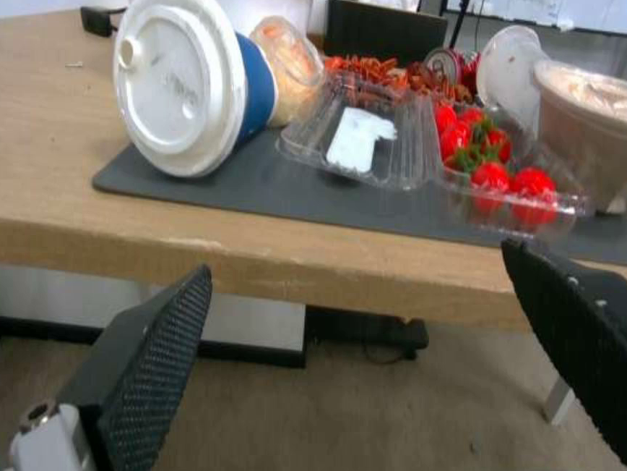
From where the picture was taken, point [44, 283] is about 39.3 inches away.
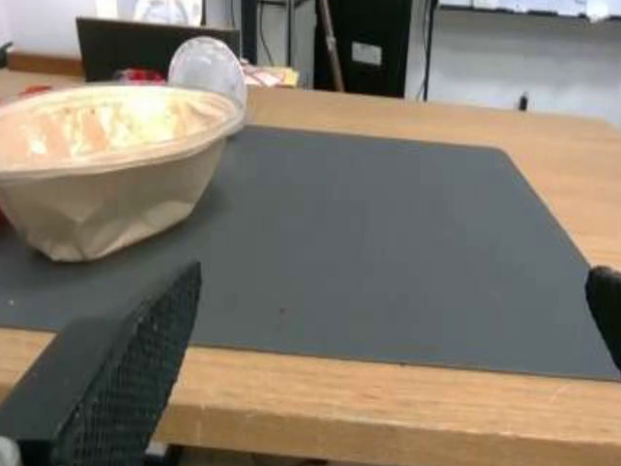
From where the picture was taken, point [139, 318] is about 3.5 inches away.
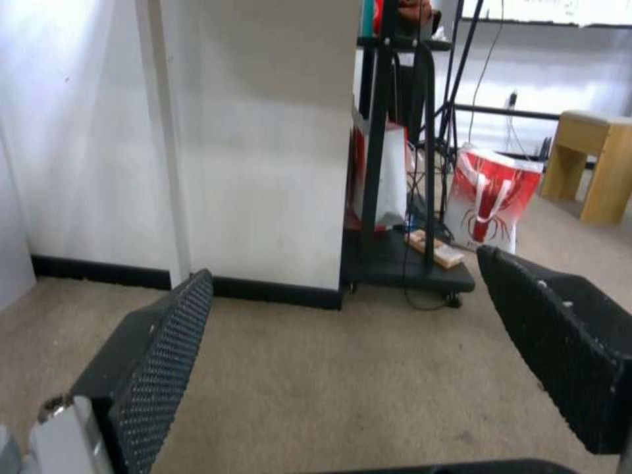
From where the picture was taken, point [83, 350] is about 29.4 inches away.
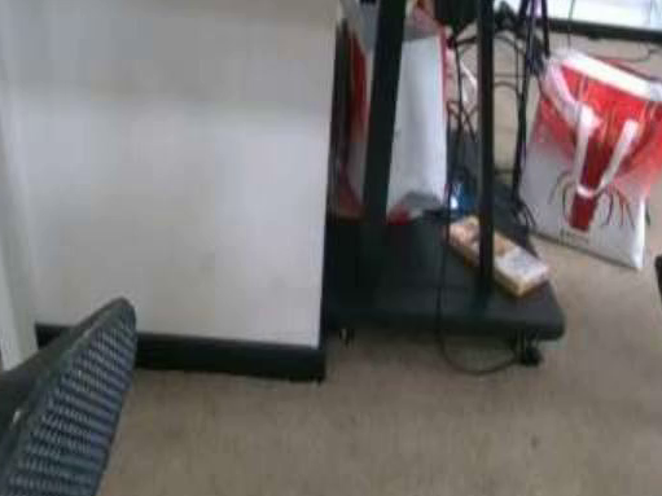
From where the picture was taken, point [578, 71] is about 51.2 inches away.
